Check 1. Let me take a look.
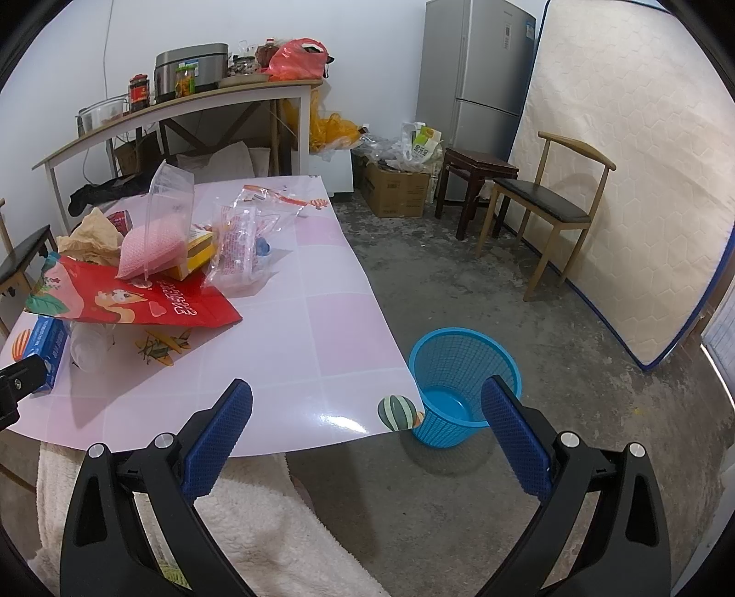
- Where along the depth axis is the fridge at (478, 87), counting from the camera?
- Roughly 126.3 cm.
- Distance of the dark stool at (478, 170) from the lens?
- Roughly 116.9 cm.
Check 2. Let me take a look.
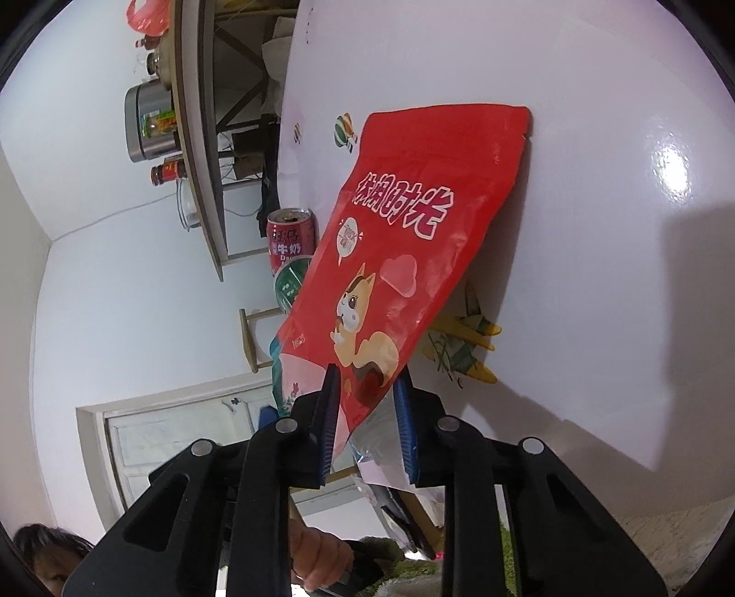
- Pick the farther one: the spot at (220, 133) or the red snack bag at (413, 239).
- The spot at (220, 133).
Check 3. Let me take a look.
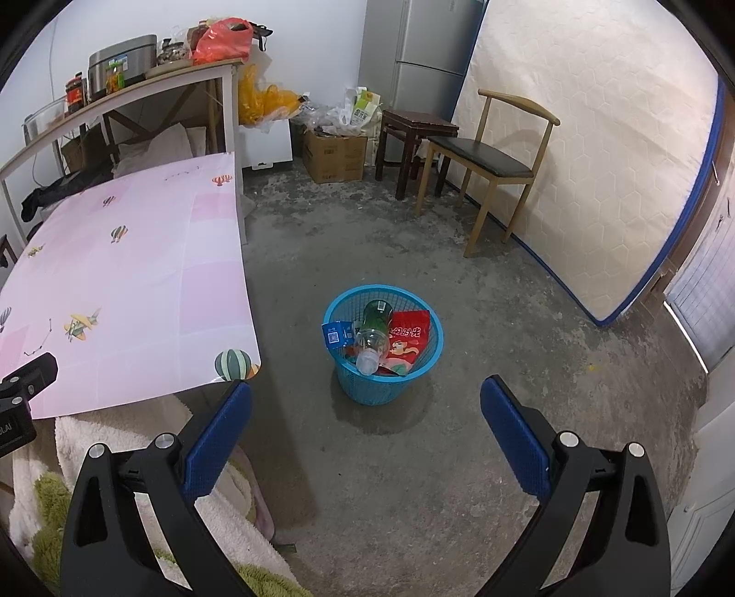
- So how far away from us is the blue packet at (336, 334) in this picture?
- Roughly 51.9 cm.
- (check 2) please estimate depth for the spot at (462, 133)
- Roughly 9.1 cm.
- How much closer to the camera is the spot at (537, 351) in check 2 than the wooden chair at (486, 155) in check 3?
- 88.1 cm.
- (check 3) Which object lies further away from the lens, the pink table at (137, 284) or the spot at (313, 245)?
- The spot at (313, 245).
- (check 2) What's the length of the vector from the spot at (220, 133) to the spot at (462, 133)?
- Roughly 211.2 cm.
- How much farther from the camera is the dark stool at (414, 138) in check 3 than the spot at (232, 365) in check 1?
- 96.6 cm.
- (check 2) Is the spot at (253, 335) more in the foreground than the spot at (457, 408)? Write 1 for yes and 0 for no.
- 0
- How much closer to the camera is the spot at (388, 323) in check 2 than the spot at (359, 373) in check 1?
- 10.4 cm.
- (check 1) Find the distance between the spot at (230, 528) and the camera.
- Roughly 12.3 cm.
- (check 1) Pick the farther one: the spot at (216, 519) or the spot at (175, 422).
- The spot at (175, 422).
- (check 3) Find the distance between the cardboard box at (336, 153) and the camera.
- Roughly 138.4 cm.
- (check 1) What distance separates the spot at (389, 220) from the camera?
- Roughly 154.5 cm.
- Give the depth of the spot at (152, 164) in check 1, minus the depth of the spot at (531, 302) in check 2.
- 119.1 cm.
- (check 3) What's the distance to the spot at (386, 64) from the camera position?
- Roughly 133.0 cm.
